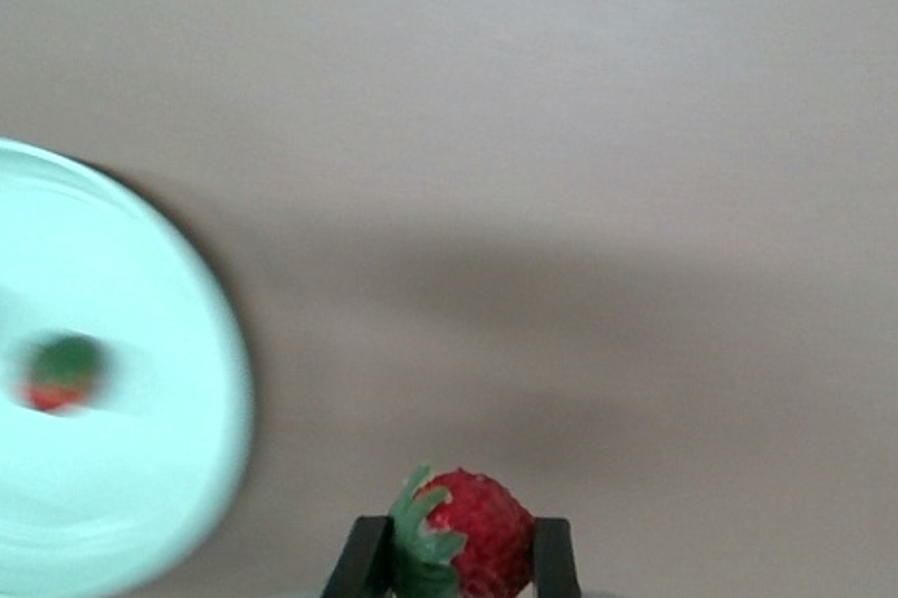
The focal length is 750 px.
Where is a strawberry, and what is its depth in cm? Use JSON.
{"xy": [464, 535], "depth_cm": 14.7}
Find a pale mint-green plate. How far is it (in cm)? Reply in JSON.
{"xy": [14, 502], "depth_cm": 33.4}
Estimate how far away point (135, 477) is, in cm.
32.8
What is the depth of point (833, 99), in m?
0.291
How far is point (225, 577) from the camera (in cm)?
34.3
